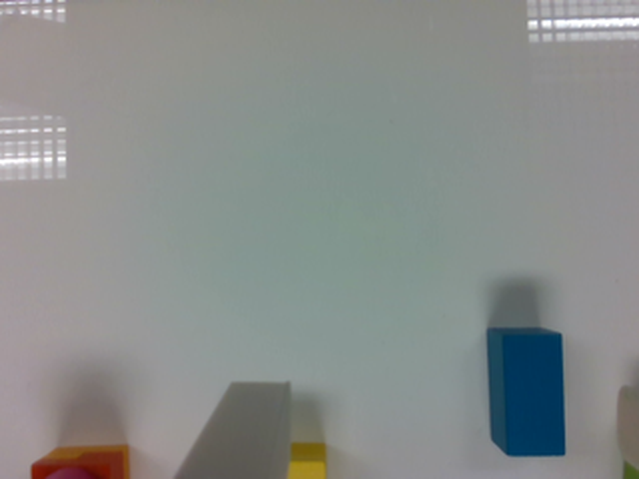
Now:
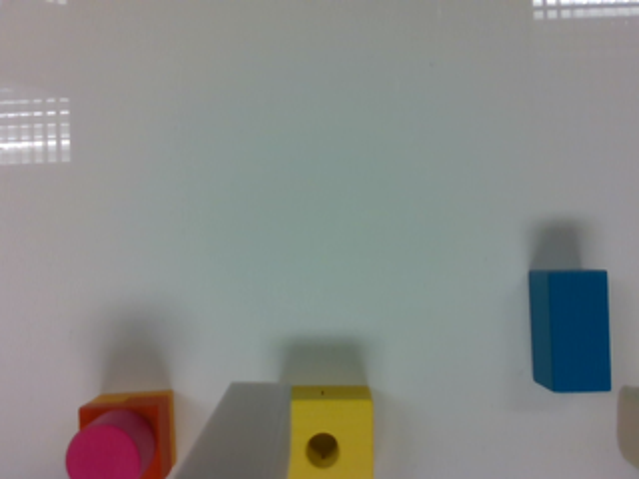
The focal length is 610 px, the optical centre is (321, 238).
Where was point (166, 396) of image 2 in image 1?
[121, 452]
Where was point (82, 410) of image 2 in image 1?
[35, 466]
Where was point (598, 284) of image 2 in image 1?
[552, 347]
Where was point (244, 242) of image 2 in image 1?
[203, 296]
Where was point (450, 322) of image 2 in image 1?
[408, 379]
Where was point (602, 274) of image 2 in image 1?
[556, 337]
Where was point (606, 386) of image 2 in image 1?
[560, 450]
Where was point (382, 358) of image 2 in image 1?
[340, 415]
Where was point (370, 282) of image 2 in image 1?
[329, 338]
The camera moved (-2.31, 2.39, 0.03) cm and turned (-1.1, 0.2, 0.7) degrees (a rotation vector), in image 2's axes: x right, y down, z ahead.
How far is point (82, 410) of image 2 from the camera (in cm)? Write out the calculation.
Match in image 1: (35, 466)
Lens distortion: small
Without the rotation = (35, 466) rotated by (1.1, -0.2, -0.7) degrees = (37, 457)
Disparity in y = 457 - 410 = 47 px
Pixels from centre = 457 - 238 = 219 px
Depth = (focal length * move down - pixels from centre * move ahead) / disparity = (610 * 2.39 - 219 * 0.03) / 47 = (1457.9 - 6.57) / 47 = 1451.33 / 47 = 30.9 cm
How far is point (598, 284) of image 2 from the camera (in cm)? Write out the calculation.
Match in image 1: (552, 347)
Lens distortion: small
Without the rotation = (552, 347) rotated by (1.1, -0.2, -0.7) degrees = (550, 332)
Disparity in x = 550 - 598 = -48 px
Pixels from centre = 550 - 321 = 229 px
Depth = (focal length * move right - pixels from centre * move ahead) / disparity = (610 * (-2.31) - 229 * 0.03) / (-48) = (-1409.1 - 6.87) / (-48) = -1415.97 / (-48) = 29.5 cm
